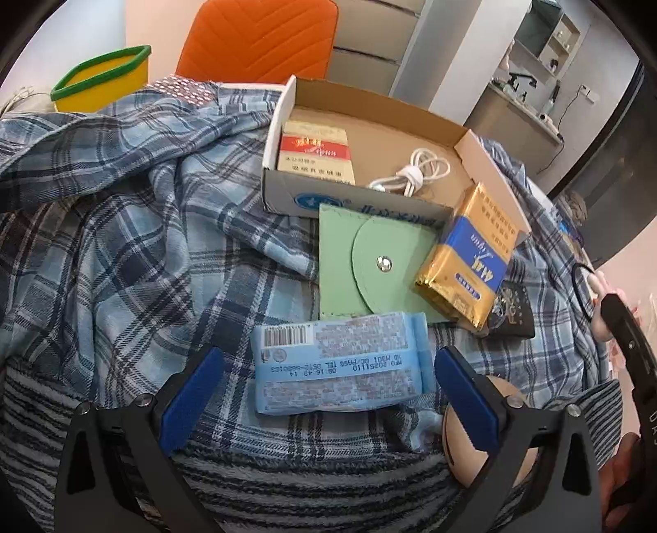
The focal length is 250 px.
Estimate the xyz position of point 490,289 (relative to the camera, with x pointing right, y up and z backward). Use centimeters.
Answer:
(10.5, -1.0, -13.8)

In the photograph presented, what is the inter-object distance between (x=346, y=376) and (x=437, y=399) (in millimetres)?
76

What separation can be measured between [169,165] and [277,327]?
0.144m

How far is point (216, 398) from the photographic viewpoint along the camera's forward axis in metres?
0.107

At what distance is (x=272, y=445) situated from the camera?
9.9 cm

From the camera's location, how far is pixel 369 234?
0.148 meters

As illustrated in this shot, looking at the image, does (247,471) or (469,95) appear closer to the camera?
(247,471)

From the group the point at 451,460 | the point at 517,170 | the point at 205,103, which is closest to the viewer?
the point at 451,460

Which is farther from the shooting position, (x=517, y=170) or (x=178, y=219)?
(x=517, y=170)

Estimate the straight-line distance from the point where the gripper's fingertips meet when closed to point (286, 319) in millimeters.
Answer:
25

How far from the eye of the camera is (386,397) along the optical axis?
0.316 feet

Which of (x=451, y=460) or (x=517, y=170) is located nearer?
(x=451, y=460)

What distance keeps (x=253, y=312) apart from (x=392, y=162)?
0.198 m

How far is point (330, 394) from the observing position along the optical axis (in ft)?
0.313

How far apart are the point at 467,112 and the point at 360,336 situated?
4.498 feet

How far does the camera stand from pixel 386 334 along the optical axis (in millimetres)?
106

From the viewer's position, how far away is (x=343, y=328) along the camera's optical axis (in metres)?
0.108

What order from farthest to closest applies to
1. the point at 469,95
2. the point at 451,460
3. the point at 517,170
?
the point at 469,95, the point at 517,170, the point at 451,460

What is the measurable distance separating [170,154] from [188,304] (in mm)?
117

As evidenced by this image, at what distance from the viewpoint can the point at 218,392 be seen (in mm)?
108

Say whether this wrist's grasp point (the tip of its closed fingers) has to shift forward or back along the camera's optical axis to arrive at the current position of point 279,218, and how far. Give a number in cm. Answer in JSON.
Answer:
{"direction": "forward", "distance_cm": 3.8}

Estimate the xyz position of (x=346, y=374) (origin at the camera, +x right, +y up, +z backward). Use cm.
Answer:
(0.8, -4.1, -9.6)

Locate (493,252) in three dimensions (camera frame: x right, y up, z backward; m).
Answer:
(0.110, 0.014, -0.141)

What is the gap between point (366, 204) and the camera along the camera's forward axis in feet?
0.516

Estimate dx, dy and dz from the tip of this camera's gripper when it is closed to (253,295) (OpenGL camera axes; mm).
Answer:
(-41, 23, -4)

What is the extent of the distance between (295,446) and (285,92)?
26.8 centimetres

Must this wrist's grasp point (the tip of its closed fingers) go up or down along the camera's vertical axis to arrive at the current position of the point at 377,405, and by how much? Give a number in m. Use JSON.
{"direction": "down", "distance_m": 0.022}
